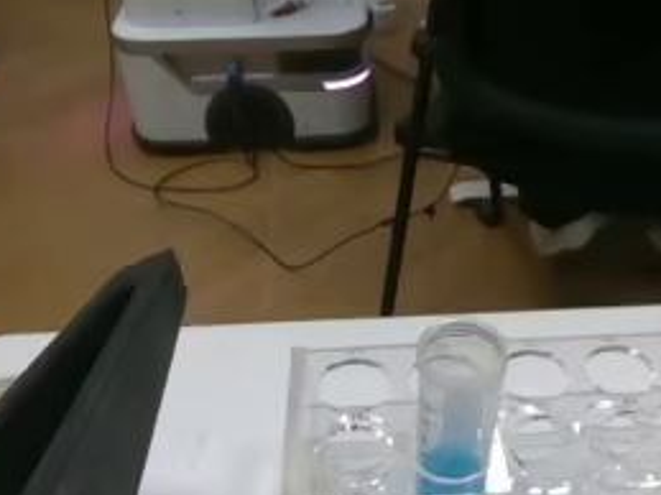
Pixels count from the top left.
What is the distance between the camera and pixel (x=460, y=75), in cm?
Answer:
106.8cm
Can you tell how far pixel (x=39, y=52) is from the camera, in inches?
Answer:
100.2in
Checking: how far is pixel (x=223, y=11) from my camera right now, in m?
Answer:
1.906m
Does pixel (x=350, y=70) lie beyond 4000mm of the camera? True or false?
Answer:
false
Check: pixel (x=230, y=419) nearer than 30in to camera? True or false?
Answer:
true
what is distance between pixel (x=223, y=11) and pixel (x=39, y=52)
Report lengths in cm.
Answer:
87.3cm
